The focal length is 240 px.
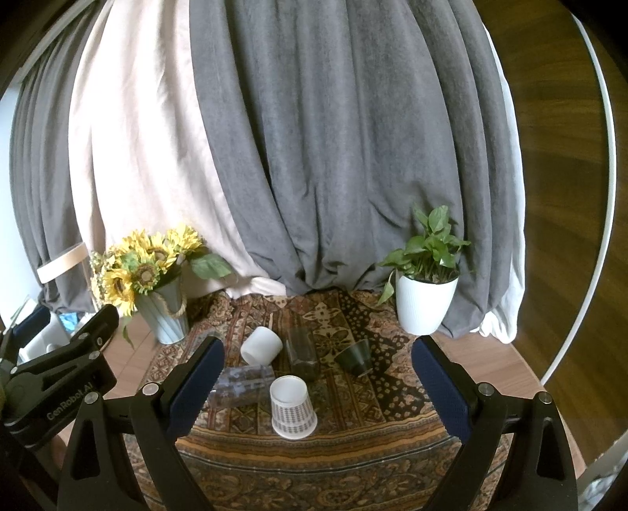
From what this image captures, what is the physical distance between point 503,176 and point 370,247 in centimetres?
33.9

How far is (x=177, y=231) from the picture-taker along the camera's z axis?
50.1cm

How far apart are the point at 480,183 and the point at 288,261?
0.45m

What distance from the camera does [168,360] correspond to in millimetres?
458

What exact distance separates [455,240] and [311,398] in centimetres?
41.3

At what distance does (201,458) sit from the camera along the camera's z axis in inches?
10.31

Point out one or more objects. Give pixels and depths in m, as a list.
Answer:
- checked white paper cup (293, 407): 0.286 m

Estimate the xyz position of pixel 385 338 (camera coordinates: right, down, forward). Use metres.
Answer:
(0.156, 0.153, 0.515)

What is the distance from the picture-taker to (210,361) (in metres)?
0.10

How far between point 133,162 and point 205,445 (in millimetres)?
636

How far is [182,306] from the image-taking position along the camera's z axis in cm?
50.3

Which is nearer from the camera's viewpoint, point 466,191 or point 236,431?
point 236,431

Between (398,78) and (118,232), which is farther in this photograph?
(118,232)

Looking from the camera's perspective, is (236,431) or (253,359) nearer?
(236,431)

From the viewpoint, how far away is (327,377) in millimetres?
428

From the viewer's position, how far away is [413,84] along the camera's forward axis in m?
0.33

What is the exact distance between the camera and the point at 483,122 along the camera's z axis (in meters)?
0.32

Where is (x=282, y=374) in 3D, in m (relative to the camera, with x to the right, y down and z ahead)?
(-0.065, 0.201, 0.438)
